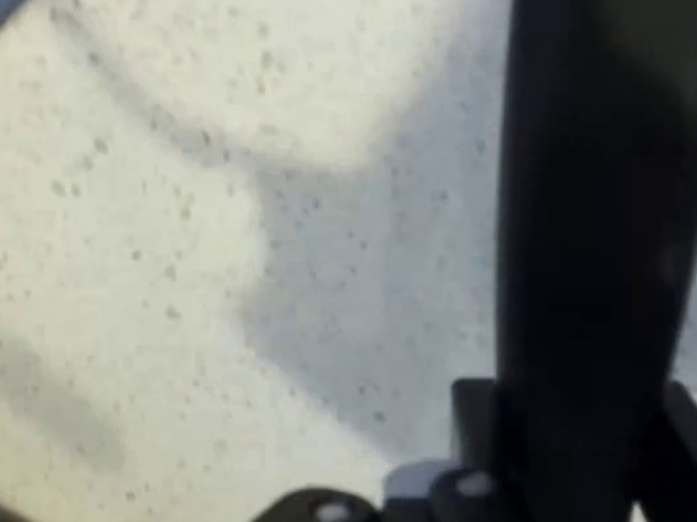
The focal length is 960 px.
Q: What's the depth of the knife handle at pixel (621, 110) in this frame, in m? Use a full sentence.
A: The estimated depth of the knife handle at pixel (621, 110) from the camera is 0.124 meters.
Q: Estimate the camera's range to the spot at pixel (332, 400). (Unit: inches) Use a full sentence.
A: The spot at pixel (332, 400) lies at roughly 10.4 inches from the camera.
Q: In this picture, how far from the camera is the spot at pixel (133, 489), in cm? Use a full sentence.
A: In this image, the depth of the spot at pixel (133, 489) is roughly 32.5 centimeters.
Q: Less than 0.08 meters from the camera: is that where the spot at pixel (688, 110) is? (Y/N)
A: N
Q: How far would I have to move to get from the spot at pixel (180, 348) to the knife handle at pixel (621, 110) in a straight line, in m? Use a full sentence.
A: A straight line from the spot at pixel (180, 348) to the knife handle at pixel (621, 110) would be 0.174 meters long.
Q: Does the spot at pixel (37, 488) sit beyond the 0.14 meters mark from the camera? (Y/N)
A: Y
